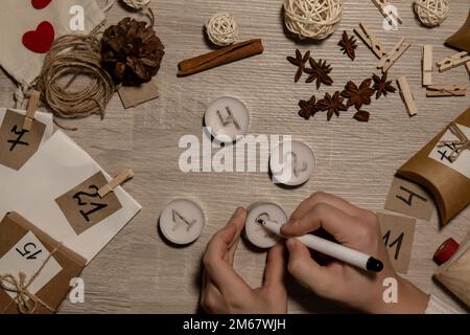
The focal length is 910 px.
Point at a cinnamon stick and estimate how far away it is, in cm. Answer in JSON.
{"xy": [220, 57], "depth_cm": 81.2}
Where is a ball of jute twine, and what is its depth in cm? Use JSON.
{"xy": [74, 66], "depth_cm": 81.1}
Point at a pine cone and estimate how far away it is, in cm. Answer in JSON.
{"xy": [132, 52], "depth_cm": 78.2}
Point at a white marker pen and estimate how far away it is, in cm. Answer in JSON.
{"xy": [331, 249], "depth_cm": 73.7}
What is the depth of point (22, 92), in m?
0.80
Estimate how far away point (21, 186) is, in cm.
80.1
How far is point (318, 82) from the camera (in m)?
0.82
